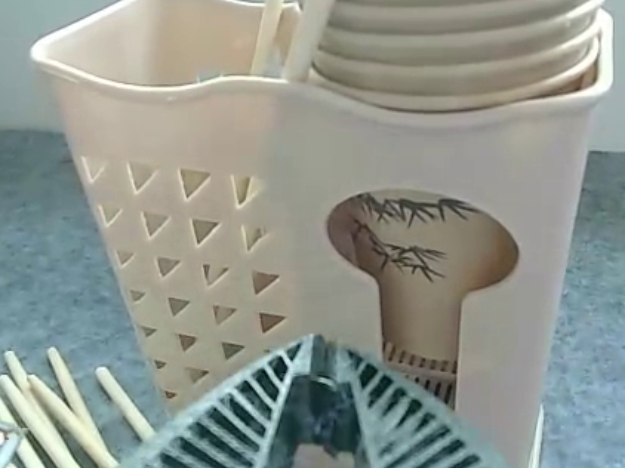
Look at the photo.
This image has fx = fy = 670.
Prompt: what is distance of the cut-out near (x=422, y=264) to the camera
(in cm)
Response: 17.5 cm

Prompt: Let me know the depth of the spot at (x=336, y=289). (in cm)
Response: 18.6 cm

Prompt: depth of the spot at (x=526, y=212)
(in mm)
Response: 152 mm

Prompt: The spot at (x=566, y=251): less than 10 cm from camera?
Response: no

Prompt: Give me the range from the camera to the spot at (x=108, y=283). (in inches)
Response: 14.4 in

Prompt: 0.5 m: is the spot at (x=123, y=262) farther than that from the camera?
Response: no

